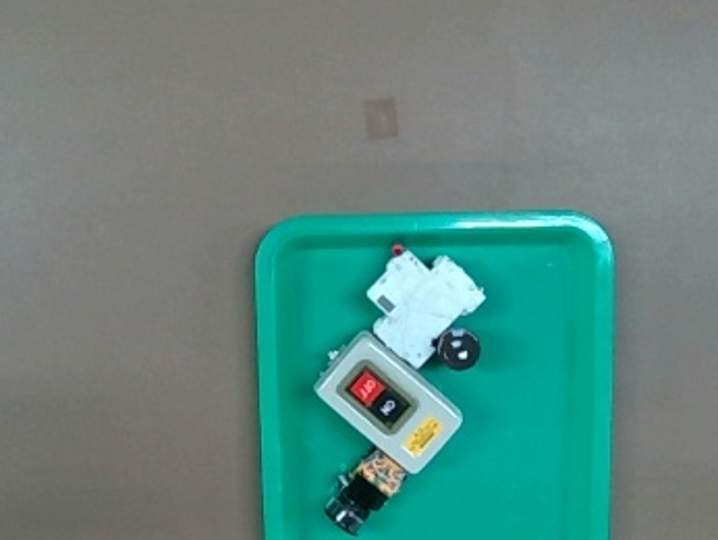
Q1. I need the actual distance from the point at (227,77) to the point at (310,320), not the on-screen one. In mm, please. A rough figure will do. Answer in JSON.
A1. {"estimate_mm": 191}

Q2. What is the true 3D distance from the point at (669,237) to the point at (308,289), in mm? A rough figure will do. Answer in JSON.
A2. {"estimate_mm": 279}

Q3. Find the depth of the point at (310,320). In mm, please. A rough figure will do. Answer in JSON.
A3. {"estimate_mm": 615}

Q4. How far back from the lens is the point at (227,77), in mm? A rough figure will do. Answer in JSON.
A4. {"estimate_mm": 611}

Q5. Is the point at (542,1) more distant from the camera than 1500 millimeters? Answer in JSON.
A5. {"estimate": false}

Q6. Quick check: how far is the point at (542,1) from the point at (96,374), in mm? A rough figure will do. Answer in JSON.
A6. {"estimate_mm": 438}

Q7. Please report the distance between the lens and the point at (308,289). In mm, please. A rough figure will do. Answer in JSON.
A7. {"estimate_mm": 614}

